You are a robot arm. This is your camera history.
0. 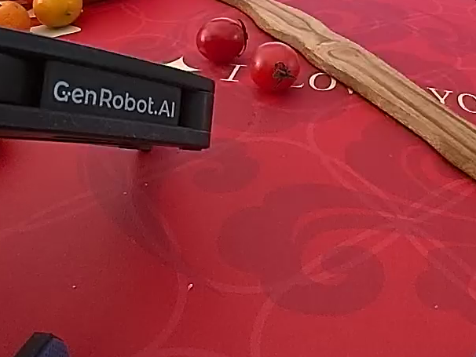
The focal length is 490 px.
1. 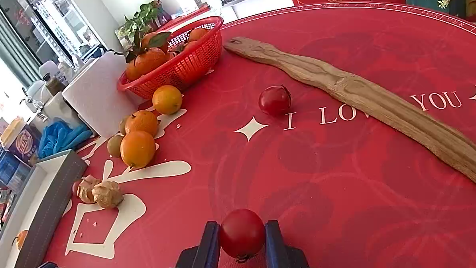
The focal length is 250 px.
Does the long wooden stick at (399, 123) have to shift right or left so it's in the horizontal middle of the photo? left
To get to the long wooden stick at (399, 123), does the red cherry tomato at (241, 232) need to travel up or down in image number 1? up
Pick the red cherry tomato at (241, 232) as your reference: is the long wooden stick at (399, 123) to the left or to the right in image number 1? right
